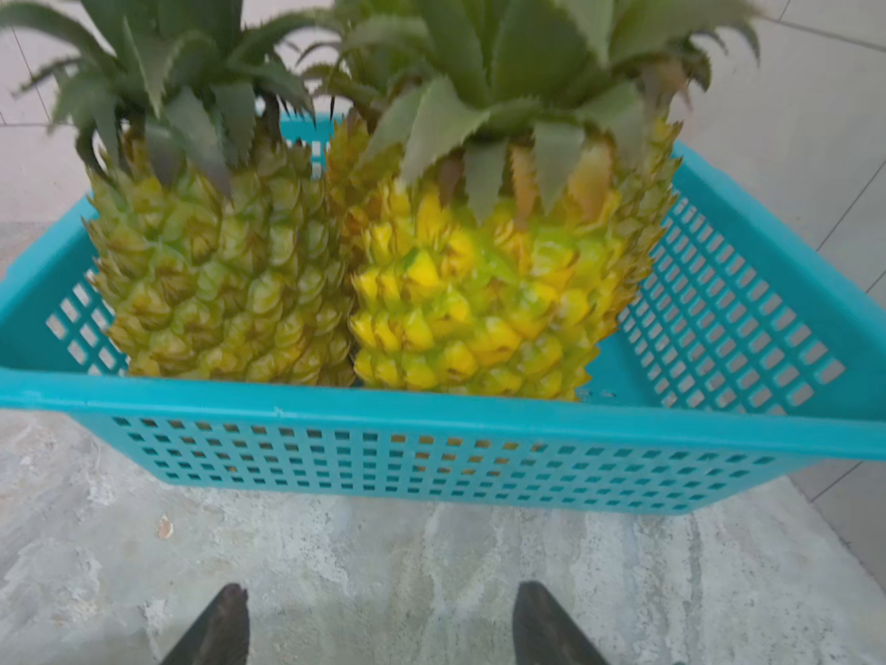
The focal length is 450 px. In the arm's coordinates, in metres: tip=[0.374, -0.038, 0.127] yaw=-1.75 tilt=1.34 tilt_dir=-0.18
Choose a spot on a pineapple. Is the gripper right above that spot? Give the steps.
Pineapple: at (220, 279)
Where the gripper would land: below the image
Offset right in the image ≈ -0.059 m
Offset up in the image ≈ 0.094 m
Image right, in the arm's axes = (cos(yaw), sin(yaw)) = (cos(-1.75), sin(-1.75)) = (-0.178, -0.984)
Image up, in the arm's axes = (-sin(yaw), cos(yaw)) = (0.984, -0.178)
Move = offset right × image right + offset up × image up = -0.059 × (-0.178, -0.984) + 0.094 × (0.984, -0.178) = (0.103, 0.041) m
Goal = tip + move = (0.374, -0.038) + (0.103, 0.041) = (0.477, 0.003) m
Length of the move = √(0.103² + 0.041²) = 0.111 m
Lined up (within 0.02 m)? 0.111 ≥ 0.02, so no
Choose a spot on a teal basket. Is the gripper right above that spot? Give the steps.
Teal basket: at (756, 370)
Where the gripper would land: below the image
Offset right in the image ≈ 0.180 m
Offset up in the image ≈ 0.120 m
Image right, in the arm's axes = (cos(yaw), sin(yaw)) = (cos(-1.75), sin(-1.75)) = (-0.178, -0.984)
Image up, in the arm's axes = (-sin(yaw), cos(yaw)) = (0.984, -0.178)
Move = offset right × image right + offset up × image up = 0.180 × (-0.178, -0.984) + 0.120 × (0.984, -0.178) = (0.086, -0.198) m
Goal = tip + move = (0.374, -0.038) + (0.086, -0.198) = (0.460, -0.236) m
Length of the move = √(0.086² + (-0.198)²) = 0.216 m
Lined up (within 0.02 m)? 0.216 ≥ 0.02, so no
